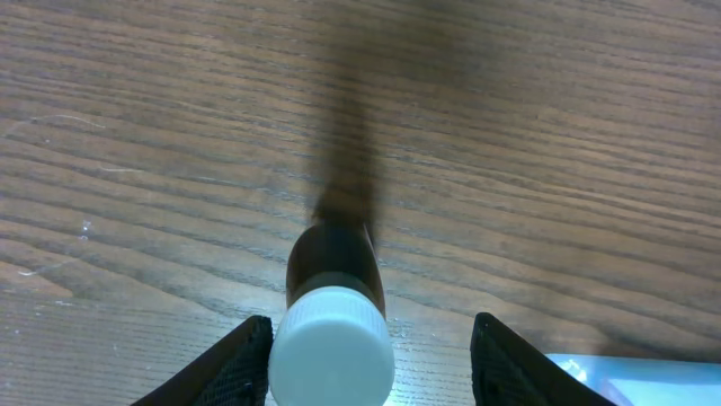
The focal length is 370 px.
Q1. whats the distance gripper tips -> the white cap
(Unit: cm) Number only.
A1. 1.5

